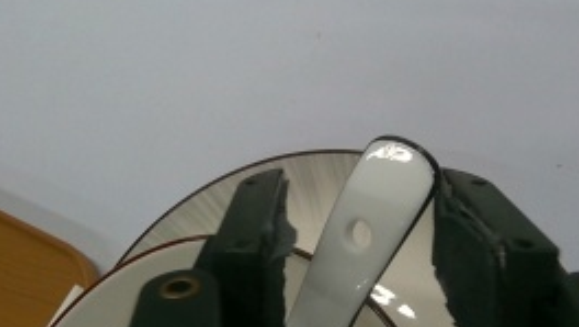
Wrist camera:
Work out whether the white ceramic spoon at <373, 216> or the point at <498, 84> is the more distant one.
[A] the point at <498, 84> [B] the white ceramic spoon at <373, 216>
[A]
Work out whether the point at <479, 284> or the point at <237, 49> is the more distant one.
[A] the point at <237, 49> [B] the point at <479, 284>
[A]
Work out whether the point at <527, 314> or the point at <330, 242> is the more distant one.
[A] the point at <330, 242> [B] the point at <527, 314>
[A]
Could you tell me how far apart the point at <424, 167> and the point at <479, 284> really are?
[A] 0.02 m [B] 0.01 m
[A]
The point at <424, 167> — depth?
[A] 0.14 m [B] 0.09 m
[B]
